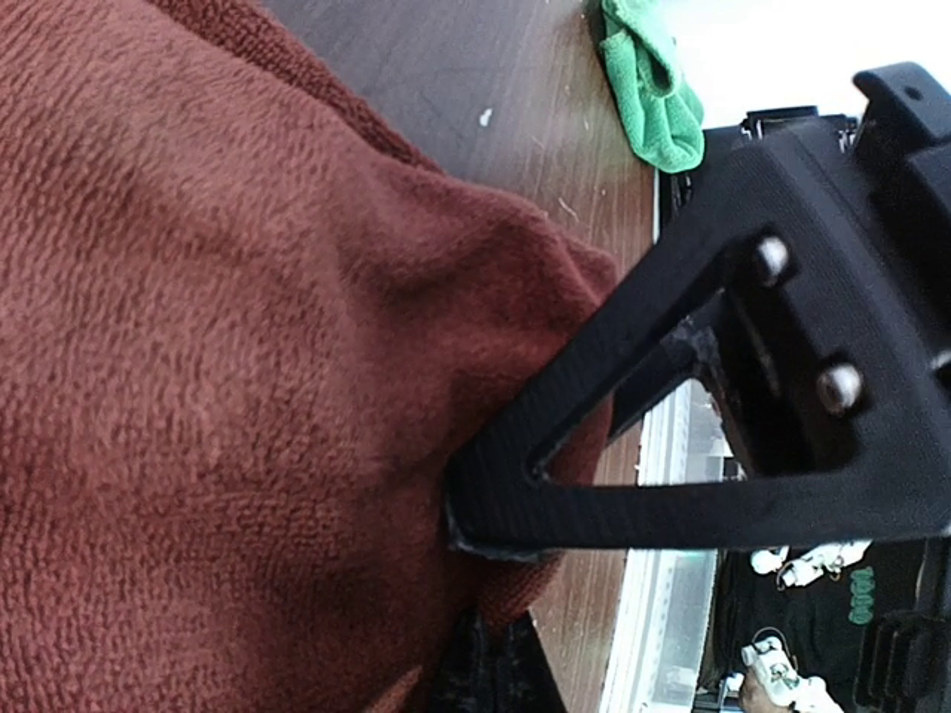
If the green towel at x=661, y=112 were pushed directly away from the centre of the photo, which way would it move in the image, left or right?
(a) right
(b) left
(a)
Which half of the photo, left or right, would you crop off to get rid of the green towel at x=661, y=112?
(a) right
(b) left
(a)
